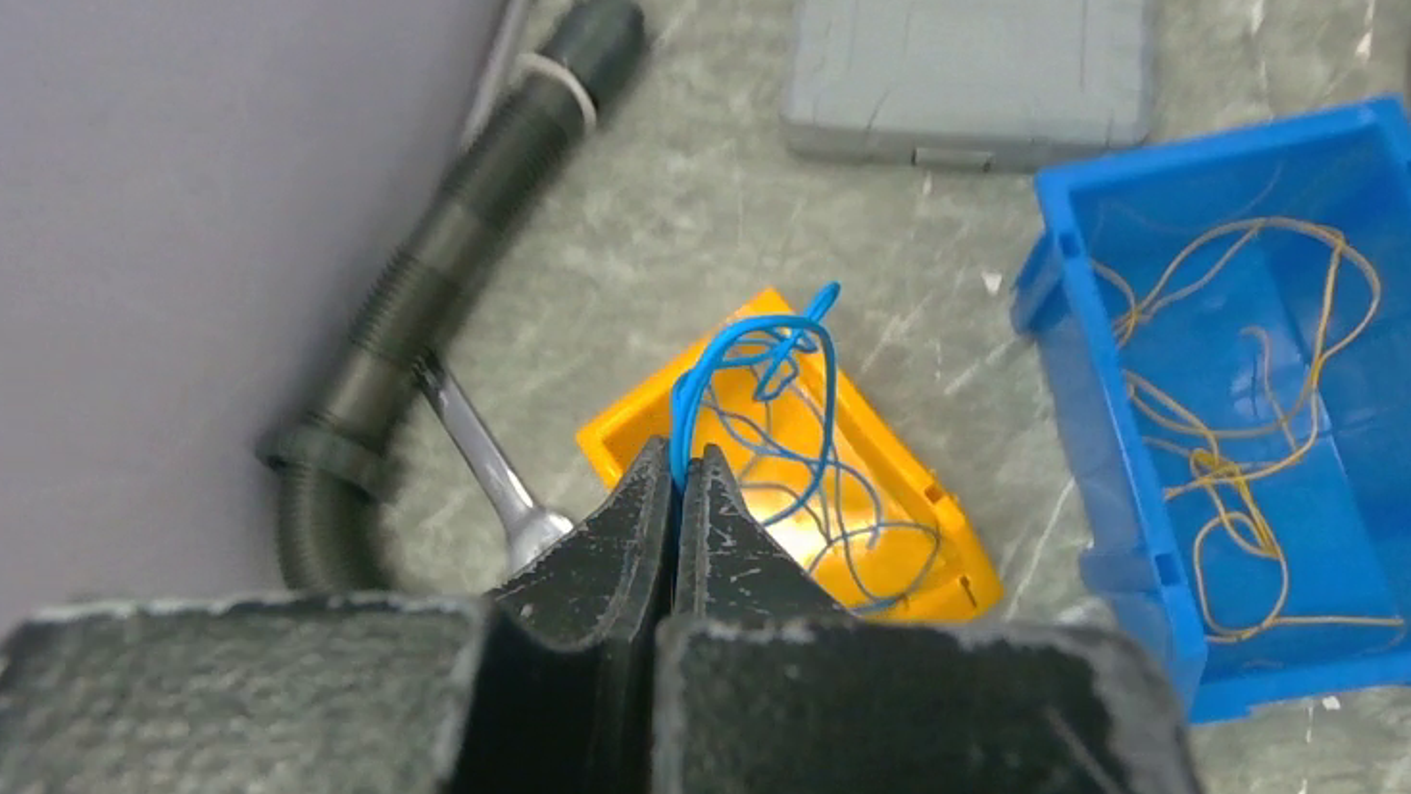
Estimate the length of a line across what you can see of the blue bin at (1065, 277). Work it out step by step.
Physical size: about 24.0 cm
Edge pixels: (1228, 134), (1346, 690)
Apparent size = sqrt((1346 - 1228)^2 + (690 - 134)^2) = 568 px
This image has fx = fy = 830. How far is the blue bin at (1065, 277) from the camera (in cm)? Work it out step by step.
Depth = focal length * physical size / apparent size = 830 * 24.0 / 568 = 35.1 cm
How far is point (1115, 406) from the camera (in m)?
0.331
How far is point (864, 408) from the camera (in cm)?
38.0
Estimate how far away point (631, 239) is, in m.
0.507
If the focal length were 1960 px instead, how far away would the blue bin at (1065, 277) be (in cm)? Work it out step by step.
Depth = focal length * physical size / apparent size = 1960 * 24.0 / 568 = 82.8 cm
